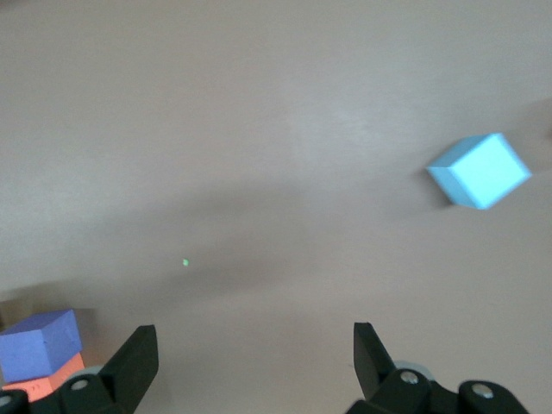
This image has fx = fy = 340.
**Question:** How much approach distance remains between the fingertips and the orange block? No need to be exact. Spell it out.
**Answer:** Twenty-one centimetres

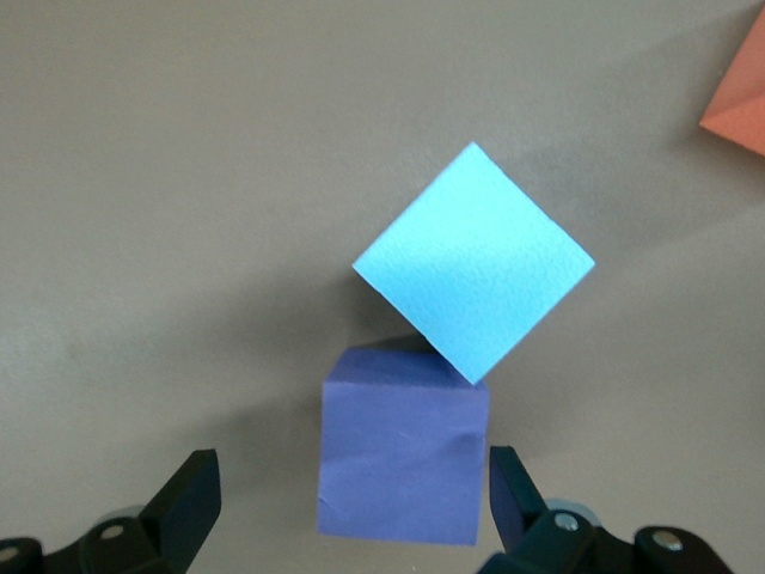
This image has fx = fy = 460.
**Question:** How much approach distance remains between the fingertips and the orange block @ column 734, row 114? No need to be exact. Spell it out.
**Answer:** Three centimetres

